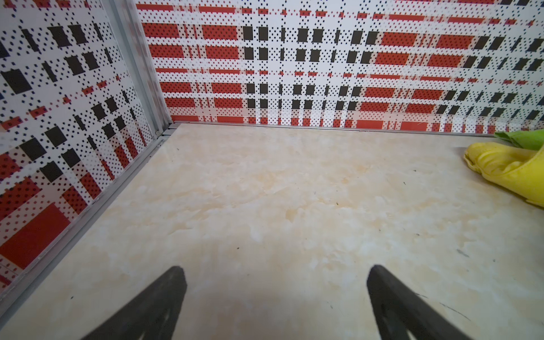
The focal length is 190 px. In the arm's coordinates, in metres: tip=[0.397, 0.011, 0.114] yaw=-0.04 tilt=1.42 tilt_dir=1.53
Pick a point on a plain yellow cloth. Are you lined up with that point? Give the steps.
Plain yellow cloth: at (497, 165)
Going straight down, the gripper lands: below the picture
Offset right in the picture ~ 0.357 m
Offset up in the picture ~ 0.198 m
Picture right, in the arm's axes = (cos(yaw), sin(yaw)) = (cos(-0.04), sin(-0.04)) = (0.999, -0.040)
Picture up, in the arm's axes = (-sin(yaw), cos(yaw)) = (0.040, 0.999)
Move = offset right * picture right + offset up * picture up = 0.357 * (0.999, -0.040) + 0.198 * (0.040, 0.999) = (0.365, 0.184) m
Goal = tip + move = (0.397, 0.011) + (0.365, 0.184) = (0.762, 0.195) m
Distance to move = sqrt(0.365**2 + 0.184**2) = 0.409 m
Lined up (within 0.02 m)? 0.409 >= 0.02, so no
